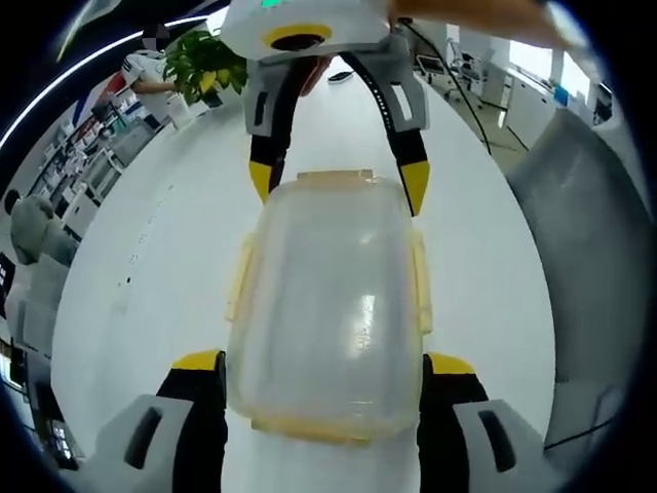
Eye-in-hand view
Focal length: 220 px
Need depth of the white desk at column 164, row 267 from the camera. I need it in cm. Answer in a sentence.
Relative to the camera, the white desk at column 164, row 267 sits at a depth of 24.2 cm.
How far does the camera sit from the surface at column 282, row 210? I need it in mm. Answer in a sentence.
In camera coordinates, the surface at column 282, row 210 has a depth of 185 mm.
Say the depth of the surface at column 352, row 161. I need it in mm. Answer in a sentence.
From the lens, the surface at column 352, row 161 is about 279 mm away.
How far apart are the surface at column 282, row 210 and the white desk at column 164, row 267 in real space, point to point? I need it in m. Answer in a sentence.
The actual distance between the surface at column 282, row 210 and the white desk at column 164, row 267 is close to 0.201 m.
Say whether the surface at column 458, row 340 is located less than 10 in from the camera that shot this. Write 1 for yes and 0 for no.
1
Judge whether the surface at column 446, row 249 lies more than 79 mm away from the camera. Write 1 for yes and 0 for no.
1
